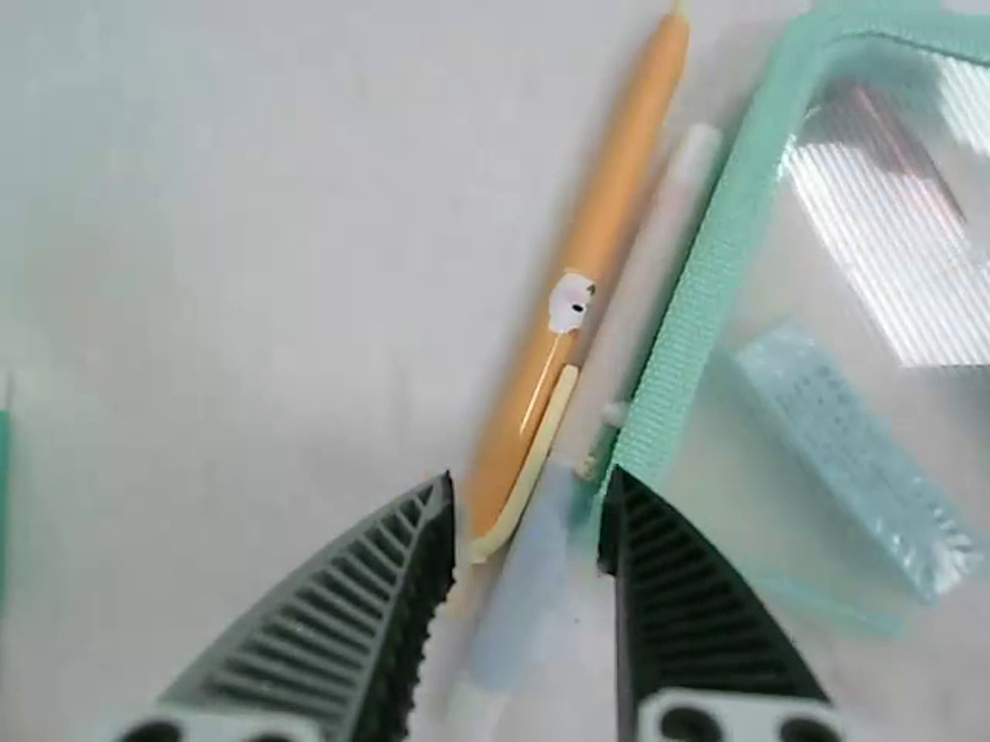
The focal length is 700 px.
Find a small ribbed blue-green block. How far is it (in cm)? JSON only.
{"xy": [851, 449], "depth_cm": 15.6}
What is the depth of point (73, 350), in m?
0.18
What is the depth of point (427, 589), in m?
0.11
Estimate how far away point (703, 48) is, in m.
0.17
